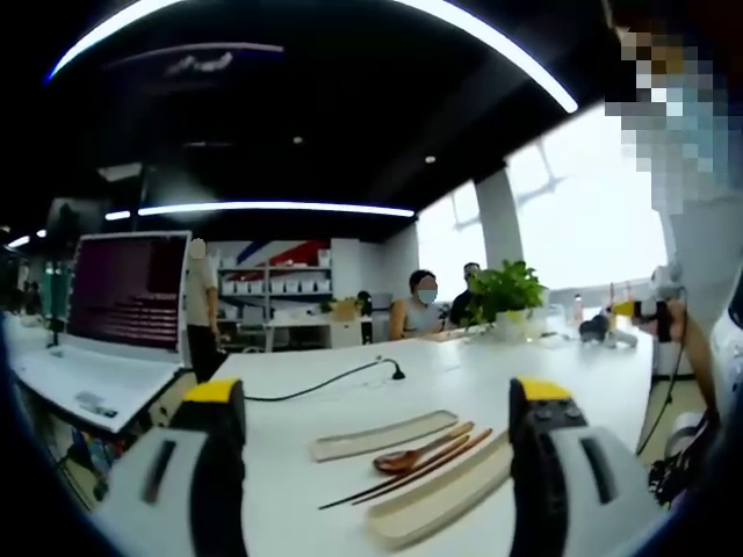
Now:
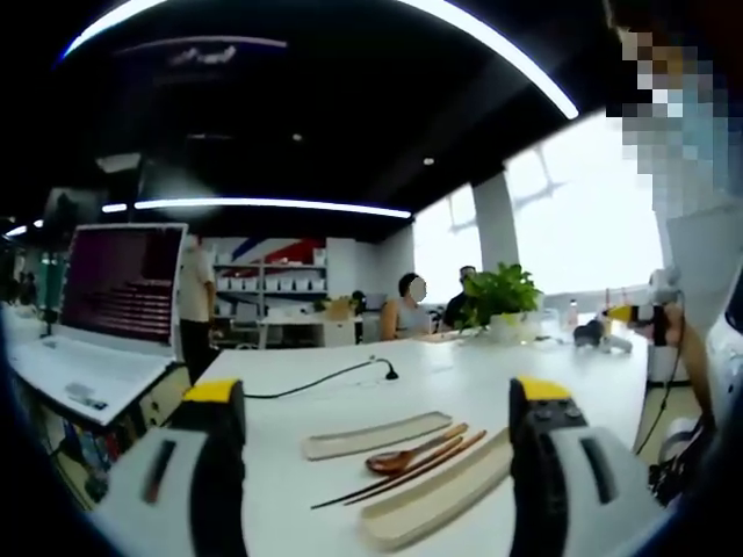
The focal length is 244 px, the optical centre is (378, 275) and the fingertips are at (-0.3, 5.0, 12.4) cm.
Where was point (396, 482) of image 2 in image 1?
[403, 481]
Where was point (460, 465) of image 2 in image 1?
[466, 464]
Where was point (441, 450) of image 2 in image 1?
[448, 449]
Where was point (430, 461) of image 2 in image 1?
[437, 460]
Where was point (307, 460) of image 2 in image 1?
[314, 462]
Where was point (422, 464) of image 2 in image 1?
[428, 463]
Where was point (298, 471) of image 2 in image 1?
[305, 473]
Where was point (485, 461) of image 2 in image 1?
[492, 459]
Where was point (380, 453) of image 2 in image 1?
[387, 453]
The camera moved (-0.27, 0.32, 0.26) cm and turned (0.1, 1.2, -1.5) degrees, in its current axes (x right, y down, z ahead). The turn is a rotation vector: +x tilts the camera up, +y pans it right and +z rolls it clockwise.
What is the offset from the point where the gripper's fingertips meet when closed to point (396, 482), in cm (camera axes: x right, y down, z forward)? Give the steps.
Same point in image 1: (403, 481)
Lens distortion: too large to triangulate
Depth by eye ≈ 20.3 cm
Right of the camera ≈ 2.0 cm
Down from the camera ≈ 23.7 cm
Offset = (right, down, depth) − fingertips = (2.0, 23.7, 20.3) − (-0.3, 5.0, 12.4) = (2.3, 18.7, 7.9) cm
Would the fingertips close on that exact spot? no
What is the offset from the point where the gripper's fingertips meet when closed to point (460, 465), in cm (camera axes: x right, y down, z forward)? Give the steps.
Same point in image 1: (466, 464)
Lens distortion: too large to triangulate
Depth by eye ≈ 21.0 cm
Right of the camera ≈ 9.7 cm
Down from the camera ≈ 22.5 cm
Offset = (right, down, depth) − fingertips = (9.7, 22.5, 21.0) − (-0.3, 5.0, 12.4) = (10.0, 17.5, 8.6) cm
Would the fingertips close on that exact spot? no
